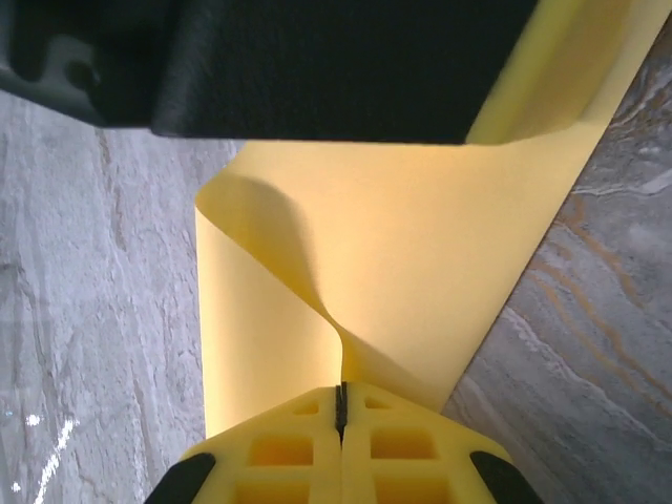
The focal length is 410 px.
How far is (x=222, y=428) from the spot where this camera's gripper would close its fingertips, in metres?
0.049

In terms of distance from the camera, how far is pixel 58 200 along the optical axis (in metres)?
0.248

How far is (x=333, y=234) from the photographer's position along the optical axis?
10.6 cm

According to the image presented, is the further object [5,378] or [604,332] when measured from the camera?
[5,378]

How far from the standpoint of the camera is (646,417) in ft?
0.214

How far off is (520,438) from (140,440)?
0.140 meters

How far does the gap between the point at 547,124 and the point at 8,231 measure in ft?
1.221

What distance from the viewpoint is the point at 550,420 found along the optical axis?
0.073m

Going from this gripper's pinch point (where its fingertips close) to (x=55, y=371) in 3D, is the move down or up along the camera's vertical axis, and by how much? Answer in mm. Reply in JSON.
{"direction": "down", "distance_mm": 28}

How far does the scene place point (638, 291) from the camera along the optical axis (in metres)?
0.068

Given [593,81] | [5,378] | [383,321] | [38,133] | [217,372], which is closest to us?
[593,81]

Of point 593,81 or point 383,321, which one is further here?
point 383,321

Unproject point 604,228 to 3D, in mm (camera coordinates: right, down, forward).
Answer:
(48, -4, 72)

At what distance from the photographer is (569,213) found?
0.076 metres

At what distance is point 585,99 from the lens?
0.235 ft

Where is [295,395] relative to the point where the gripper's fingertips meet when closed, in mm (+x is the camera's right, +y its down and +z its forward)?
(-12, 2, 13)

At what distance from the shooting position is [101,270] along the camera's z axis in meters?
0.197

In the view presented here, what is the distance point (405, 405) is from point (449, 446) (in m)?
0.015

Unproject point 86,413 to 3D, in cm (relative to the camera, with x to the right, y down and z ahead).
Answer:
(-11.5, 7.4, 18.6)

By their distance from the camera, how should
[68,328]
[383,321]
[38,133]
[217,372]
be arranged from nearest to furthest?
[383,321] < [217,372] < [68,328] < [38,133]

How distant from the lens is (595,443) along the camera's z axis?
69 millimetres

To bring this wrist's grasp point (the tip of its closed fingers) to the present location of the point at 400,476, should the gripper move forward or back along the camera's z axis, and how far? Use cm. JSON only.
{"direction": "back", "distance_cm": 3.6}

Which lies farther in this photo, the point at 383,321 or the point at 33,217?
the point at 33,217

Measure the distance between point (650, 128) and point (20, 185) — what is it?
37.5 centimetres

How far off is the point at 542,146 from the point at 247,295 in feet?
0.279

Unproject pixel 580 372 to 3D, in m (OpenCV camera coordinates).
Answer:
(0.043, 0.021, 0.072)

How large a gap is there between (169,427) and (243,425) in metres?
0.090
